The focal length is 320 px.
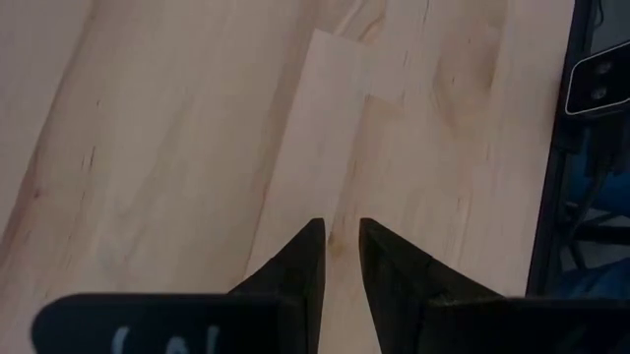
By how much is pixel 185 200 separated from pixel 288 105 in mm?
89

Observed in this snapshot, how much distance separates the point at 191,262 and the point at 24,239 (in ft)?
0.307

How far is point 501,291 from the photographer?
227 millimetres

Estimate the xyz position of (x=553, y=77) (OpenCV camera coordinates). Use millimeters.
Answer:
(183, -80, 244)

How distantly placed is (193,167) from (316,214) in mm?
84

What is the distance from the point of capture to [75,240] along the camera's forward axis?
0.185 metres

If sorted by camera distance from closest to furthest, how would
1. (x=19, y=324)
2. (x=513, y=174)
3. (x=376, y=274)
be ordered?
(x=376, y=274) → (x=19, y=324) → (x=513, y=174)

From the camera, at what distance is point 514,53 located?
0.241m

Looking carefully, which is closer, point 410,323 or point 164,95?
point 410,323

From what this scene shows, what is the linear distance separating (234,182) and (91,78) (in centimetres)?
10.7

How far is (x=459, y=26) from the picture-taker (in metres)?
0.235

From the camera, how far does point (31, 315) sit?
17.9 cm

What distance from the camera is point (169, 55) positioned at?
201 mm

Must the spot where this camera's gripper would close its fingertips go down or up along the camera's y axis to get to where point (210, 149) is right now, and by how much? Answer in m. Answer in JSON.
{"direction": "up", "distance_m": 0.038}

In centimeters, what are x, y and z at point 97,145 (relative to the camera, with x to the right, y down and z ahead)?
(-13.3, -2.1, 19.1)

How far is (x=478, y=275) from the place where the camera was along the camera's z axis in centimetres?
22.5

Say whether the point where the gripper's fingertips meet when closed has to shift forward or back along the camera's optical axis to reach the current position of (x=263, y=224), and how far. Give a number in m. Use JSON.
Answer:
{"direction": "forward", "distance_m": 0.094}

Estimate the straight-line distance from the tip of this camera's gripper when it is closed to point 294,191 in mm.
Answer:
103

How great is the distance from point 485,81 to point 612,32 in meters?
0.116

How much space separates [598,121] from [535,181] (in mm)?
55

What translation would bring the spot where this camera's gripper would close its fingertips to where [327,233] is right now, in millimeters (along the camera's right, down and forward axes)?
(-4, 16, 101)

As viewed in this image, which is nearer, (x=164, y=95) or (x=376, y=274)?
(x=376, y=274)

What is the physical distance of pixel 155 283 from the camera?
0.191 metres

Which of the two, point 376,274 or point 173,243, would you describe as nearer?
point 376,274

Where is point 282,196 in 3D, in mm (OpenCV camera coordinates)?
(-23, 10, 207)

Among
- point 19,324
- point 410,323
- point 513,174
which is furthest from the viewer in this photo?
point 513,174

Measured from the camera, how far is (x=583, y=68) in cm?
22.7
